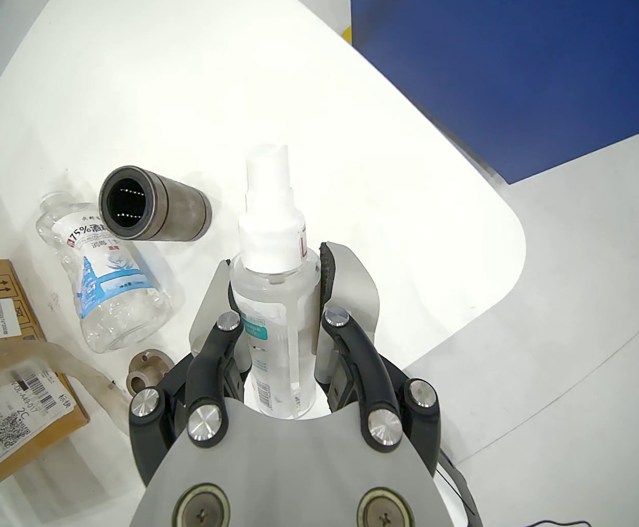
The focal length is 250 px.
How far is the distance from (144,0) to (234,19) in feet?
0.373

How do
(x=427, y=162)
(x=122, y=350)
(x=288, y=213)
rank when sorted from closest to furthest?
1. (x=288, y=213)
2. (x=427, y=162)
3. (x=122, y=350)

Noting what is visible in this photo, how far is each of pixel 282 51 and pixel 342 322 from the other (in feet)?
0.782

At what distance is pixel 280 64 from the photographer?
7.96 inches

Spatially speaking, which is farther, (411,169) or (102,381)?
(102,381)

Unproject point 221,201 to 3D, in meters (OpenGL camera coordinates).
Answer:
(-0.093, 0.056, -0.218)

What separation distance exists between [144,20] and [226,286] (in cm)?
31.7

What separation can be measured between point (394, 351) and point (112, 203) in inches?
9.50

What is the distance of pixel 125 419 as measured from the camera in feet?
0.822

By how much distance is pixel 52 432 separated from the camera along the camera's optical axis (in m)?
0.220

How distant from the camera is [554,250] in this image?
0.773m

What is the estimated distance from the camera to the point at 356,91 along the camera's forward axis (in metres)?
0.195

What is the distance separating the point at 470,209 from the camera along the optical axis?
0.624ft

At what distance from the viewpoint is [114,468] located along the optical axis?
0.855 ft

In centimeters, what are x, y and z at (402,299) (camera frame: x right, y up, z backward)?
(6.3, -3.0, -20.2)

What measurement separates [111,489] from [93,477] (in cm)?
2.9

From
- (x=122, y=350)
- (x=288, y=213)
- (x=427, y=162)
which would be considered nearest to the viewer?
(x=288, y=213)

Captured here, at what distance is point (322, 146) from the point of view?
202 mm

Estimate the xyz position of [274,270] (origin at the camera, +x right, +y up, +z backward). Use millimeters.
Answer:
(-17, -3, -85)

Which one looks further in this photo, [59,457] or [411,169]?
[59,457]

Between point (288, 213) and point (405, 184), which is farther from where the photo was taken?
point (405, 184)

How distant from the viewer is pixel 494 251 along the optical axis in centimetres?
19.0

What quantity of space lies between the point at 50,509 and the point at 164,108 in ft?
1.878
